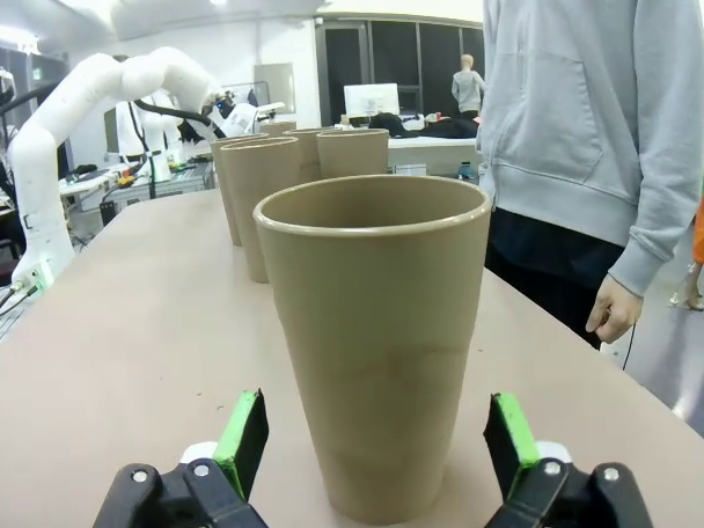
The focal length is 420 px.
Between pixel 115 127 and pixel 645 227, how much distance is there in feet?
11.08

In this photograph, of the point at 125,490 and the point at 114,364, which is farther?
the point at 114,364

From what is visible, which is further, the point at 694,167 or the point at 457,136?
the point at 457,136

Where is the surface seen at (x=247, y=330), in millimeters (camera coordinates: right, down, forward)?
(-99, 63, 383)

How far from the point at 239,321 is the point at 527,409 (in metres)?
0.28

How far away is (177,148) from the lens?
266.1 centimetres

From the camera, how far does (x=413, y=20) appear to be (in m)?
5.35

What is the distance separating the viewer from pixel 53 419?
0.26 meters

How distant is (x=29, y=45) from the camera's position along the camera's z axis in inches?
142.89

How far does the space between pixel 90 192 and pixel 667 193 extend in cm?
259.1

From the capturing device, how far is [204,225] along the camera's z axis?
741 mm

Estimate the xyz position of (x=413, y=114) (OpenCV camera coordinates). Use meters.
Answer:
(0.902, -2.189, 5.774)

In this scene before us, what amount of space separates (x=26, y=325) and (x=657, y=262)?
83.2 cm

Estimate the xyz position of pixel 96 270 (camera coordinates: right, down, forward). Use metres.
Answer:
(-0.397, 0.006, 0.565)

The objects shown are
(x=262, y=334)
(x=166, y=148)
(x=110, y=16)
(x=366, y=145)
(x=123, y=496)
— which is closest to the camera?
(x=123, y=496)

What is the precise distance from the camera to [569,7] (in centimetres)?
46.6

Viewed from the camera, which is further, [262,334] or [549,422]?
[262,334]

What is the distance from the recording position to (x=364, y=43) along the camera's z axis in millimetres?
5367

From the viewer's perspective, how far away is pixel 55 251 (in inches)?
31.11

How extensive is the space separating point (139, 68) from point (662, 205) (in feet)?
3.54

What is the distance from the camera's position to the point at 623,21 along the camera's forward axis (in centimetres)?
42.2

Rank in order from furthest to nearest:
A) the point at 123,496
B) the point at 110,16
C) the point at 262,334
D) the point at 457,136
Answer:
the point at 110,16
the point at 457,136
the point at 262,334
the point at 123,496

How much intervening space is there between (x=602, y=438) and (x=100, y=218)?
2.67 m
